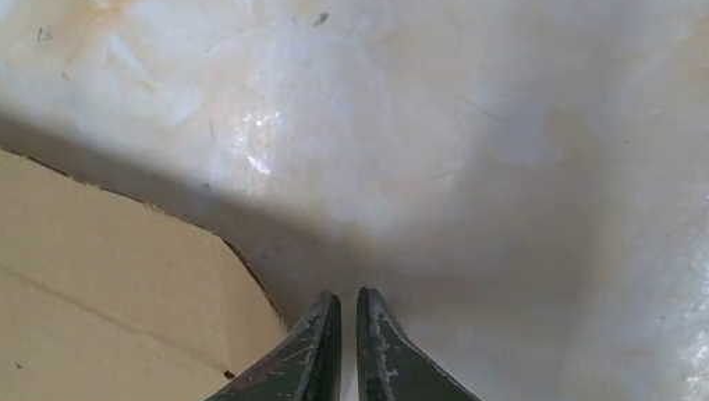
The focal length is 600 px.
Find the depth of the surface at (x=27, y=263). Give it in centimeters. Relative to the camera, the surface at (x=27, y=263) sits at a depth of 19.5cm.
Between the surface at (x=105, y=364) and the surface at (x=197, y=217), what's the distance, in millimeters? The direct distance between the surface at (x=105, y=364) and the surface at (x=197, y=217) works out to 65mm.
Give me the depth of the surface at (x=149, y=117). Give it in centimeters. Relative to the camera, the surface at (x=149, y=117) sits at a depth of 16.5cm.
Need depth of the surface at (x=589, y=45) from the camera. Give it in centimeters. From where the picture was taken, the surface at (x=589, y=45) is about 12.0cm away.
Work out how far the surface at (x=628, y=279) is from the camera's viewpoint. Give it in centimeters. The estimated depth of the surface at (x=628, y=279) from the camera is 12.6cm.
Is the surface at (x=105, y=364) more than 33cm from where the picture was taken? No
